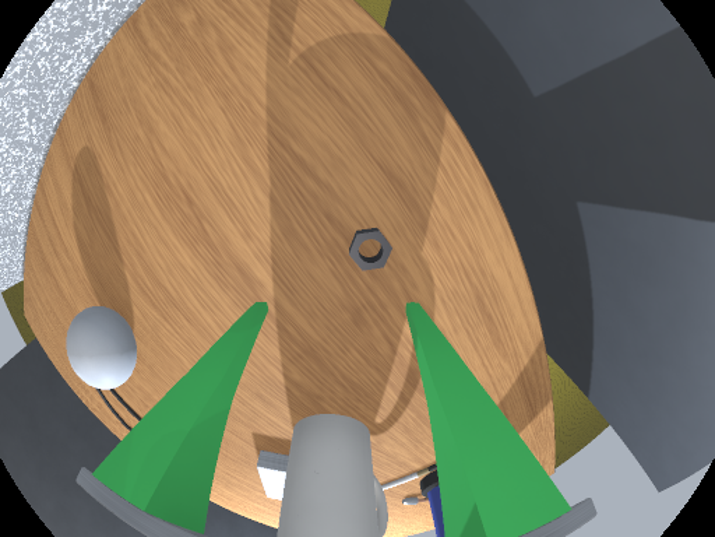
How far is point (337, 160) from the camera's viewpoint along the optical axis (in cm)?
11.9

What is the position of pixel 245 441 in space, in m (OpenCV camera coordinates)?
(-0.114, 0.176, 0.196)

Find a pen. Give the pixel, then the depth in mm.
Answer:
(409, 476), 225 mm

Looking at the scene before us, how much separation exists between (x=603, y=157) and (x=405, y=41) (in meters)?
0.410

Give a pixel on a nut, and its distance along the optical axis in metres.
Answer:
(373, 259), 0.132 metres

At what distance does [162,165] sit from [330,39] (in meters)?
0.121

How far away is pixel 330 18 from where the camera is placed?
0.090m

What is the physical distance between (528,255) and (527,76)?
1.361 ft

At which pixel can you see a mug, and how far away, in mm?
[331, 481], 121 mm

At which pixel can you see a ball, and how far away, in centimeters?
(101, 347), 10.1 centimeters

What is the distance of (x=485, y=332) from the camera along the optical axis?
15.8 cm

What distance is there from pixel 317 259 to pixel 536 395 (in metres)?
0.256

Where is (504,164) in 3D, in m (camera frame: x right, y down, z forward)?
(0.271, -0.192, 0.381)

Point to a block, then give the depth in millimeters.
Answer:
(273, 473), 186 millimeters

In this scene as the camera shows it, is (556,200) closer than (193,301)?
No

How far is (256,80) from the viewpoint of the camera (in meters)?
0.101

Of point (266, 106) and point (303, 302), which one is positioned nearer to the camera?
point (266, 106)

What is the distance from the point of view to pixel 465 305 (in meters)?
0.150

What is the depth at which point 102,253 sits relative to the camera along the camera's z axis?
127 mm

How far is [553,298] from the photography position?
46.7 centimetres

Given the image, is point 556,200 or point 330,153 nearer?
point 330,153

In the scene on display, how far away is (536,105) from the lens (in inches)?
8.44
